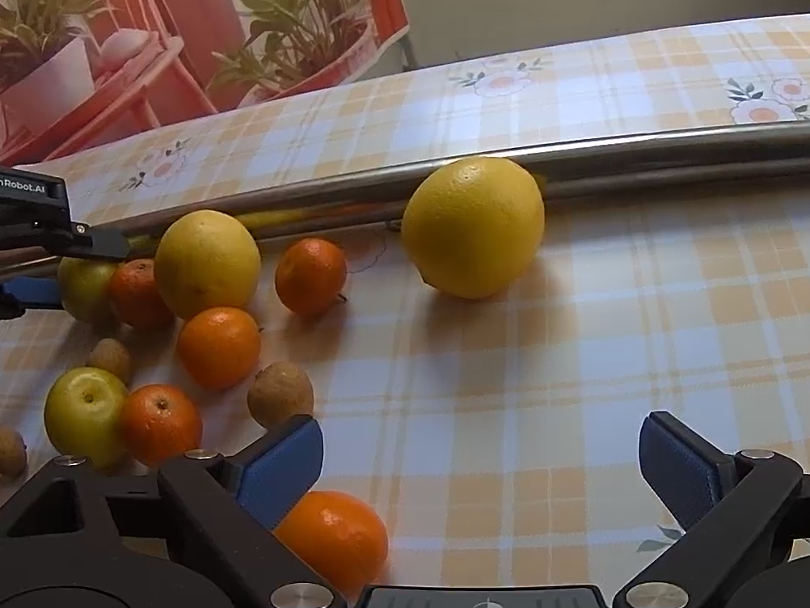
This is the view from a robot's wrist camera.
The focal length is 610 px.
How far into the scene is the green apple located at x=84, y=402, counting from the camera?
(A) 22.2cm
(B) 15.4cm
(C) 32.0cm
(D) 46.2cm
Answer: (A)
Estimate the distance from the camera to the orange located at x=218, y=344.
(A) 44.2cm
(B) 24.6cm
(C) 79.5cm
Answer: (B)
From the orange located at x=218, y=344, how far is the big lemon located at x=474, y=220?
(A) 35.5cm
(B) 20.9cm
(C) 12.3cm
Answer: (C)
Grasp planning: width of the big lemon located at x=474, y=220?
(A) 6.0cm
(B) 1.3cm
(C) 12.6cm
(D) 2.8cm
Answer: (A)
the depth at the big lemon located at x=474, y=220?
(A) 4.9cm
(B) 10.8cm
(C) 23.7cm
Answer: (C)
